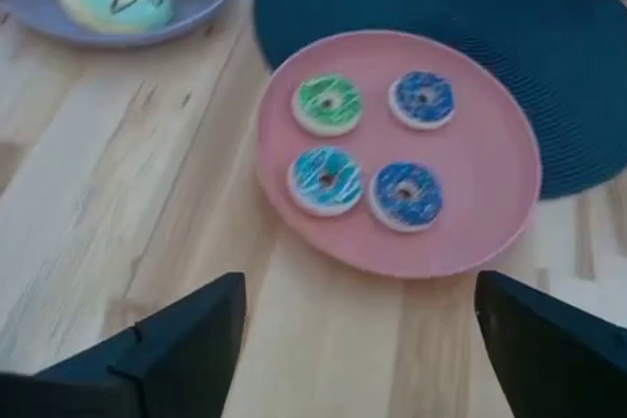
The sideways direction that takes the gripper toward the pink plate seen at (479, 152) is right.
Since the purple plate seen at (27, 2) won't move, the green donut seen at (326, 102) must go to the left in the image to meet it.
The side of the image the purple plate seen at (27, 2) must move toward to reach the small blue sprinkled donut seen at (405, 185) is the right.
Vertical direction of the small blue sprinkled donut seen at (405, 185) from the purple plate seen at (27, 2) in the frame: down
